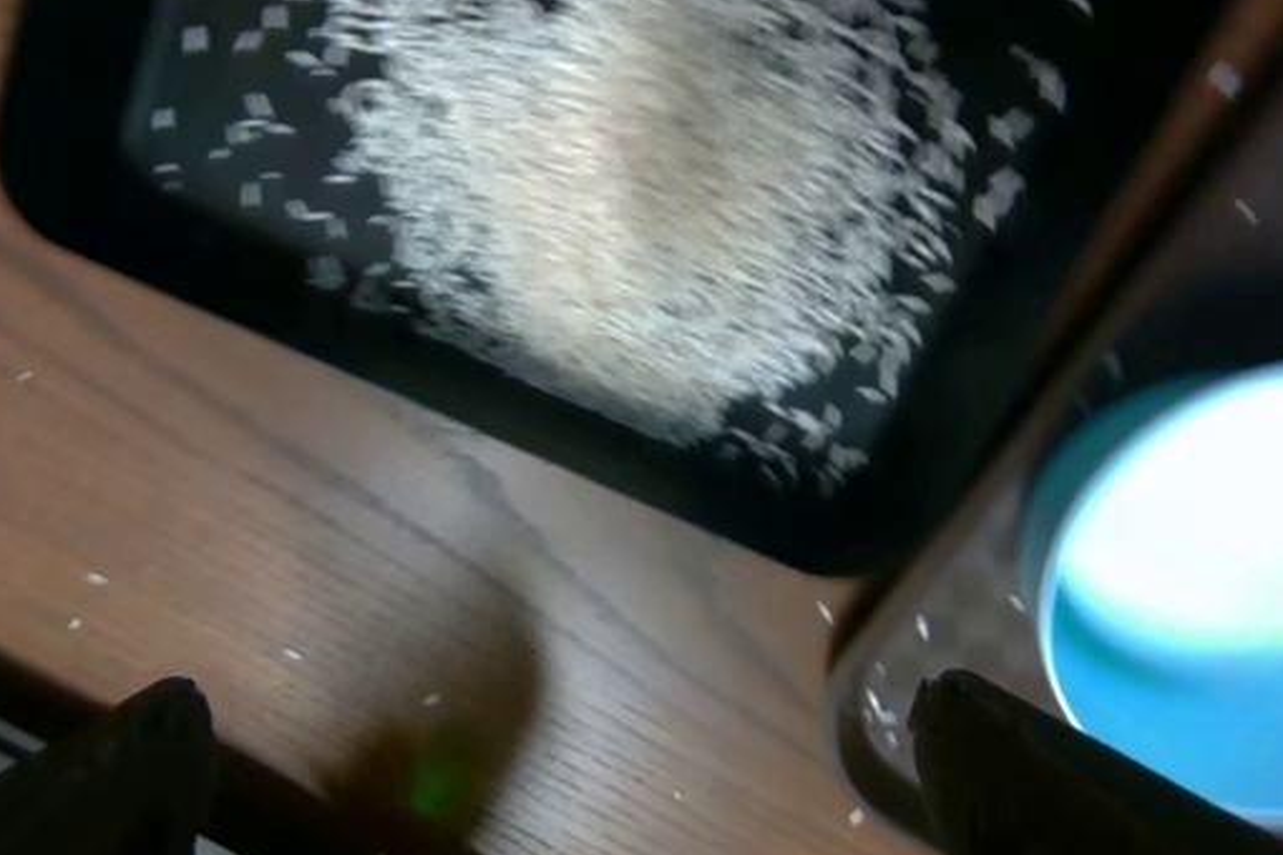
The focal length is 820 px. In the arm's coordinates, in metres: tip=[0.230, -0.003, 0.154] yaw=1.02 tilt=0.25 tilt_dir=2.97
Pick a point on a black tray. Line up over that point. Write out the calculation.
Black tray: pixel (174, 240)
Where the gripper would land: (604, 430)
Gap right in the picture: about -0.136 m
Gap up in the picture: about 0.056 m
Picture right, in the arm's axes = (cos(yaw), sin(yaw)) = (cos(1.02), sin(1.02)) = (0.523, 0.852)
Picture up, in the arm's axes = (-sin(yaw), cos(yaw)) = (-0.852, 0.523)
Move = gap right * picture right + gap up * picture up = -0.136 * (0.523, 0.852) + 0.056 * (-0.852, 0.523) = (-0.119, -0.087) m
Goal = tip + move = (0.230, -0.003) + (-0.119, -0.087) = (0.111, -0.090) m
Length of the move = sqrt((-0.119)^2 + (-0.087)^2) = 0.147 m
Lined up to begin with (within 0.02 m)? 0.147 >= 0.02, so no
